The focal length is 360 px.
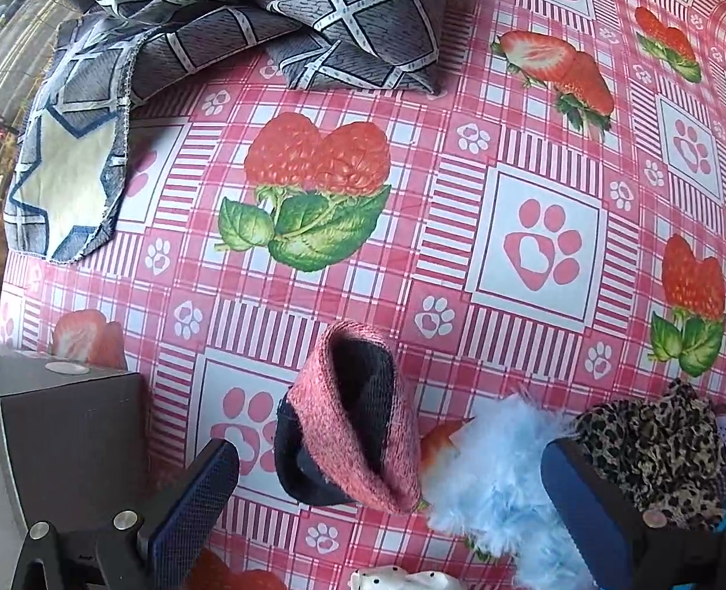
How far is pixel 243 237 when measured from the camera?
174 mm

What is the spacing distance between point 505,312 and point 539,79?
0.15m

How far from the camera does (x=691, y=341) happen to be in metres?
0.15

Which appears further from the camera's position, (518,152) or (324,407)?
(518,152)

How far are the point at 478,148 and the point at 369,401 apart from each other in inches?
5.51

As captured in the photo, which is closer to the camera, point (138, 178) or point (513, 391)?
point (513, 391)

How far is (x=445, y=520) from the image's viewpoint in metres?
0.13

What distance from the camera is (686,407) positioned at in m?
0.13

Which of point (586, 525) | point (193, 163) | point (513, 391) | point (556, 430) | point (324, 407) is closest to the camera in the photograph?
point (586, 525)

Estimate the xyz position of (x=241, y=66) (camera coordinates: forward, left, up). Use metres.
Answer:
(0.185, 0.078, 0.146)

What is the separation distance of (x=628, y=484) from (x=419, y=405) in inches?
4.93

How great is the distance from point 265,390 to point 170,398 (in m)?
0.06

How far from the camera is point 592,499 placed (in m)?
0.06

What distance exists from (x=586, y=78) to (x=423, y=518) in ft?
0.94

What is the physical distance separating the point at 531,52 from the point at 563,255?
0.14 meters

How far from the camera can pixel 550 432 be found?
0.13 m

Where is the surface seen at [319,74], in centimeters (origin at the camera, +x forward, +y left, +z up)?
(16.8, 2.5, 12.0)

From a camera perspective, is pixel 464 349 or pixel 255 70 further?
pixel 255 70

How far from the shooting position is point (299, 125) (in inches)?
7.02

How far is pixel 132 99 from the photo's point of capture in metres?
0.16

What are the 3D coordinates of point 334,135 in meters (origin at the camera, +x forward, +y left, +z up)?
(0.176, 0.016, 0.084)

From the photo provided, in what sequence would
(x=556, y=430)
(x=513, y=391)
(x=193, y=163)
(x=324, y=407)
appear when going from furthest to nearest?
(x=193, y=163), (x=513, y=391), (x=556, y=430), (x=324, y=407)

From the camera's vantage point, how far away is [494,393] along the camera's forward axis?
160 millimetres
